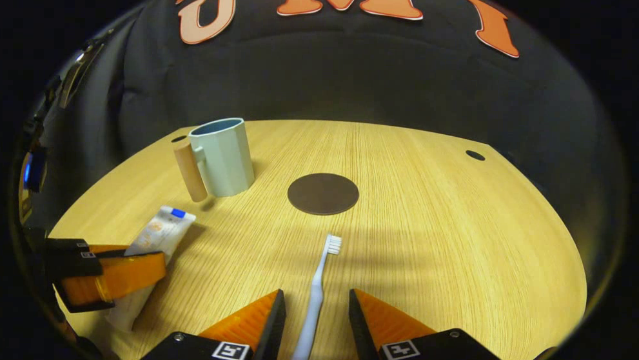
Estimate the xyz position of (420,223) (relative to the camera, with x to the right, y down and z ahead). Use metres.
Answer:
(0.115, 0.053, 0.210)

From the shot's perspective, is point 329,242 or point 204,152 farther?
point 204,152

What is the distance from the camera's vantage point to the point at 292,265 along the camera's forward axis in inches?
6.60

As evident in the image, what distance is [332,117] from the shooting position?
550 millimetres

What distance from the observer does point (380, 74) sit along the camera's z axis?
444 millimetres

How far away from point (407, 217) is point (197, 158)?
25.5cm

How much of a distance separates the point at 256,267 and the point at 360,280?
0.094 metres

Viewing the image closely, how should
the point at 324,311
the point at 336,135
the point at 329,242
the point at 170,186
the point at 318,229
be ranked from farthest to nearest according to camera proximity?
1. the point at 336,135
2. the point at 170,186
3. the point at 318,229
4. the point at 329,242
5. the point at 324,311

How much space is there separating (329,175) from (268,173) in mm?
94

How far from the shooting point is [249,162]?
0.273 meters

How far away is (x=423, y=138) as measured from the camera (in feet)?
1.491

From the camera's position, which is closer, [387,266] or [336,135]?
[387,266]

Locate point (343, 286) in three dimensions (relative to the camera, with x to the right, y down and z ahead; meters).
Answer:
(0.020, 0.099, 0.147)

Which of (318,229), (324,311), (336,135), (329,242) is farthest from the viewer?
(336,135)

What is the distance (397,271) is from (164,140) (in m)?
0.719

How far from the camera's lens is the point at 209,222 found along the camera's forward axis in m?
0.216

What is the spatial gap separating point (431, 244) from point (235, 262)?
19.9 centimetres

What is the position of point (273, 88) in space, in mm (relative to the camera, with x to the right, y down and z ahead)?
(-127, -300, 528)

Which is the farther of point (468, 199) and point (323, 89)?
point (323, 89)

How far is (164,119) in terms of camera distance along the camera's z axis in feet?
1.784

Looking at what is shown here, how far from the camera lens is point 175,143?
1.565 feet

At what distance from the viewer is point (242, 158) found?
250 mm
